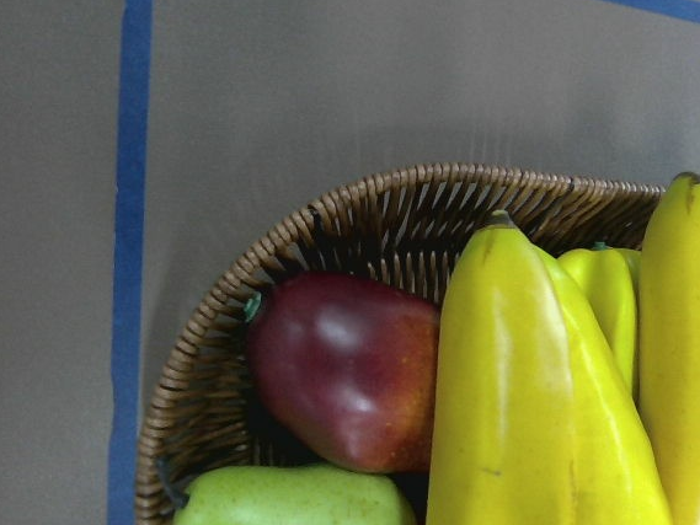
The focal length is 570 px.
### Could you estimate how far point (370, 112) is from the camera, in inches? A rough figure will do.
about 9 inches

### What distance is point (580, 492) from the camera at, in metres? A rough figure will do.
about 0.17 metres

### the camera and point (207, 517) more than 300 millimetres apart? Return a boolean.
false

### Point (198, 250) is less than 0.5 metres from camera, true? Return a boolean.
true

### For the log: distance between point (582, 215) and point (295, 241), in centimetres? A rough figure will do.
about 12 centimetres

